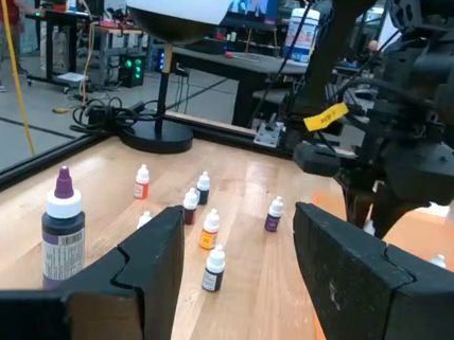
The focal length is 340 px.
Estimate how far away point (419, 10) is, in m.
0.289
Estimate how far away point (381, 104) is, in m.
0.322
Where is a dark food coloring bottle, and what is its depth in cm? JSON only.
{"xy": [205, 181], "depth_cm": 49.5}
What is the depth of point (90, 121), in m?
0.704
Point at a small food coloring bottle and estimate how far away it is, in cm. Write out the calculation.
Location: (214, 270)
Edges: (210, 291), (219, 246)
Size in the image = √((219 − 210)² + (291 − 246)²) = 46 px
True size ≈ 4.6 cm
Distance from the camera = focal length × true size ÷ size in the image = 340 × 4.6 ÷ 46 = 34.0 cm
